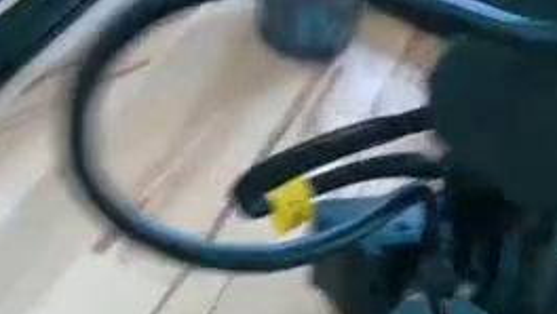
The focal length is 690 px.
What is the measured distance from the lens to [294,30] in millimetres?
442

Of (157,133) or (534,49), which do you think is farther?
(157,133)

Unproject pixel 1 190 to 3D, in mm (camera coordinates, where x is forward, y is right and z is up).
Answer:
(362, -136, -18)

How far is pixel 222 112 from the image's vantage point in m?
0.418

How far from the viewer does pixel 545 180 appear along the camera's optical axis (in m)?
0.190

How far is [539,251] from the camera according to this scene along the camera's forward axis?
0.758ft

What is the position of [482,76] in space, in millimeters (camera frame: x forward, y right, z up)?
(195, 59, 23)

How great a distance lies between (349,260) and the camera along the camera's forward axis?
254mm

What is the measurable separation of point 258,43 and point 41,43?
129mm

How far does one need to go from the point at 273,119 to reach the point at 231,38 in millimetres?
71

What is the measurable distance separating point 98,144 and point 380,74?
0.187 m

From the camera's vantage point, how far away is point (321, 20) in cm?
43.5

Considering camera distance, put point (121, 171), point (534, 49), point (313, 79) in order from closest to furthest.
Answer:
point (534, 49) < point (121, 171) < point (313, 79)

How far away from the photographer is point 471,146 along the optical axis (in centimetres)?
19.9

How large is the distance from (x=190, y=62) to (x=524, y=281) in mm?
268

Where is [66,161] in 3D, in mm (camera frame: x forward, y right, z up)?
(379, -110, -3)

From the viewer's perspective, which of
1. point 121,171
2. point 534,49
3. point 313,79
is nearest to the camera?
point 534,49

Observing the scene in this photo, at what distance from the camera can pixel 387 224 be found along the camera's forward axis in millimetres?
242

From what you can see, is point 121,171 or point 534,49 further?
point 121,171

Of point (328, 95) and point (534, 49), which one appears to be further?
point (328, 95)

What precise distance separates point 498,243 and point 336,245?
2.27 inches

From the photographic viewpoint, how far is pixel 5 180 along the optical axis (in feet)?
1.202

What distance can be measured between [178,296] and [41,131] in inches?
4.86
